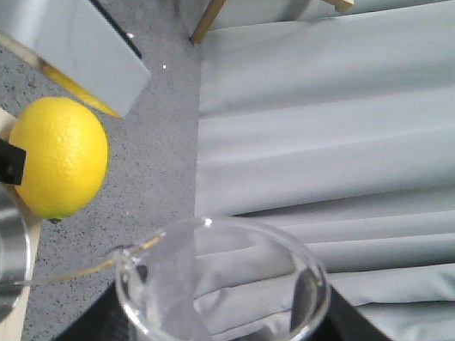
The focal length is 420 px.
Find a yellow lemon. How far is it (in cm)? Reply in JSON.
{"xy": [62, 137], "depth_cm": 27.3}
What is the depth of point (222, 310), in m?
0.13
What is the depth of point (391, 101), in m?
0.67
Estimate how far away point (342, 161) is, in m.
0.62
